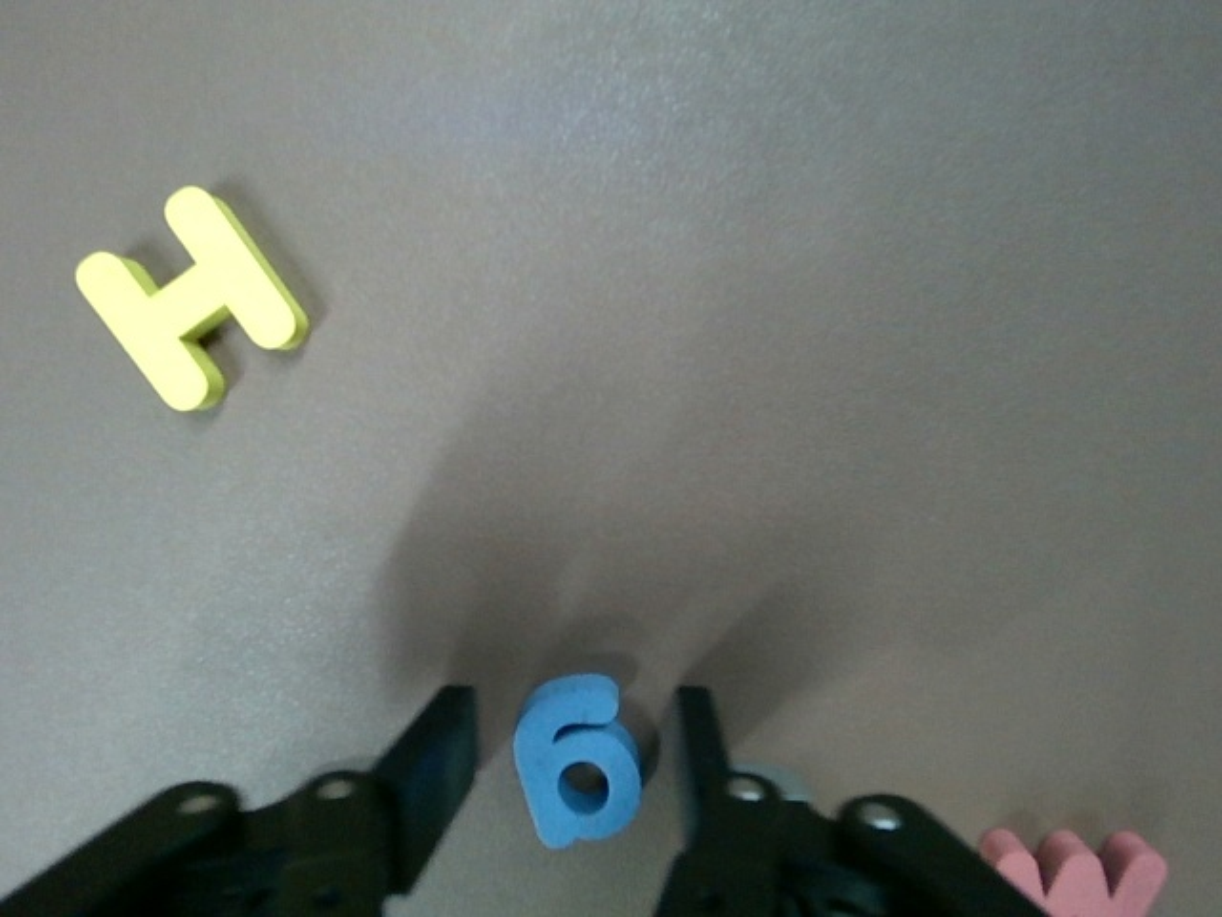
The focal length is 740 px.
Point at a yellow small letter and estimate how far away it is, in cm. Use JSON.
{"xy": [159, 325], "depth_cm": 13.4}
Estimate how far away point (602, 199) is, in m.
0.14
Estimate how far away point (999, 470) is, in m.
0.15
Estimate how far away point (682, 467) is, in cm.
14.7
